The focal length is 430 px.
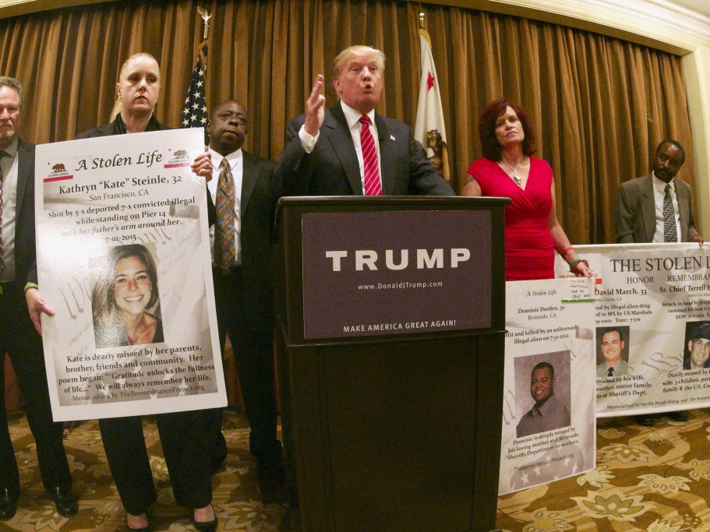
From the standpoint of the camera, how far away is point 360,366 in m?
0.88

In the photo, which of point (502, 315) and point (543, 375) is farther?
point (543, 375)

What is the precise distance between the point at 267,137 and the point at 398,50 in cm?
107

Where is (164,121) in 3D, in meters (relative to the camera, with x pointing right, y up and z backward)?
(-1.21, 0.92, -2.69)

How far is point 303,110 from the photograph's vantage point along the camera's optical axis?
2798 mm

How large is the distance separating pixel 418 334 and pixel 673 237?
262 cm

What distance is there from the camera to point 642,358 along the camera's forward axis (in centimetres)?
217

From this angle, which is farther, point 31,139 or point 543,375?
point 31,139

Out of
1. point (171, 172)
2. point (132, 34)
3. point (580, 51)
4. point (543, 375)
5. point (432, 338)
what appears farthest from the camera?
point (580, 51)

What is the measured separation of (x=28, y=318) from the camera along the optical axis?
1.50 metres

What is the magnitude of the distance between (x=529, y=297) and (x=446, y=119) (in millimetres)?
1921

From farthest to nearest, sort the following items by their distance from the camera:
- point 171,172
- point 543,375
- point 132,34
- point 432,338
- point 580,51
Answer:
point 580,51, point 132,34, point 543,375, point 171,172, point 432,338

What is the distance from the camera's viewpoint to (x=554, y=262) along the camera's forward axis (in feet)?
7.20

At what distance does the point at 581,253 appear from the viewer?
2141 millimetres

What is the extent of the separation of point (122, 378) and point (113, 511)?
75 cm

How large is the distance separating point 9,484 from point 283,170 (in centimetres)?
152

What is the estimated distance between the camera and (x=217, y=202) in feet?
5.56

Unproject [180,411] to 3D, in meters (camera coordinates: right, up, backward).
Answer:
(-0.48, -0.40, -1.17)

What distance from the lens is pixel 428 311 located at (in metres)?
0.89

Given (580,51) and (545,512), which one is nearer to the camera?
(545,512)

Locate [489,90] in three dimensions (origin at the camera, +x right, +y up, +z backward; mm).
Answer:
(939, 1230, -3021)

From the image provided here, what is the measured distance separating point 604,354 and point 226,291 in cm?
182

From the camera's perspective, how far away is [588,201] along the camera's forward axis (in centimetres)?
321
